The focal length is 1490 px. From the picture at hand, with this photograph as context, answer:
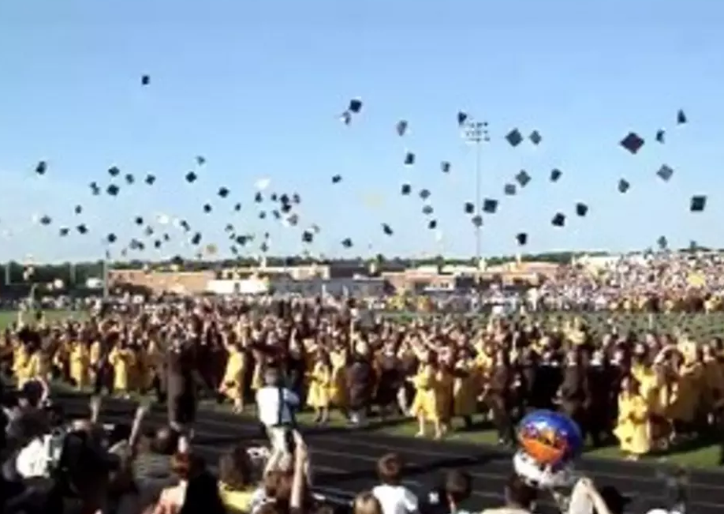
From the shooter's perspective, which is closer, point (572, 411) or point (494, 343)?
point (572, 411)

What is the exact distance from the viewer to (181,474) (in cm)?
725

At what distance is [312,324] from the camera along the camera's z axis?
3697 cm

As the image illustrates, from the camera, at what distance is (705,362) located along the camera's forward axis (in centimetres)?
2387

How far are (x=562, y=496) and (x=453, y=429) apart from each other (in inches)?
742

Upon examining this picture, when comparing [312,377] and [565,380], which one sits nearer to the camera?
[565,380]

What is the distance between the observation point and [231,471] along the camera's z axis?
875cm

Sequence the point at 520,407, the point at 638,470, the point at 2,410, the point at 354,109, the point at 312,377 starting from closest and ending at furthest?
1. the point at 2,410
2. the point at 638,470
3. the point at 520,407
4. the point at 312,377
5. the point at 354,109

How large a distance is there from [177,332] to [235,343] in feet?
5.61

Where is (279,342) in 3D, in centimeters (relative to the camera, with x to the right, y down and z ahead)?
(-170, 176, 3072)

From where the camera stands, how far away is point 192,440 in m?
23.5

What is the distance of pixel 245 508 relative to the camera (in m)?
8.86

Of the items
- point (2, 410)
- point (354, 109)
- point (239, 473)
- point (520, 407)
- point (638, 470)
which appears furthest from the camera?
point (354, 109)

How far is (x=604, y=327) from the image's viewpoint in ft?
150

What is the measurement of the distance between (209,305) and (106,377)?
85.4ft

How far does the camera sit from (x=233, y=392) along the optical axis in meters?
30.3

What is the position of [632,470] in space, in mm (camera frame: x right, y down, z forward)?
(3615, 2852, 19831)

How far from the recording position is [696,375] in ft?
76.3

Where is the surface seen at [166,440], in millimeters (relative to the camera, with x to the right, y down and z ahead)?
(-1187, 1108, 9016)

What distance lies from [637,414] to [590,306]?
47912 millimetres

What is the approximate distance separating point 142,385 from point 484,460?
14.9 m

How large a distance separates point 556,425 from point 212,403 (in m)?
25.8
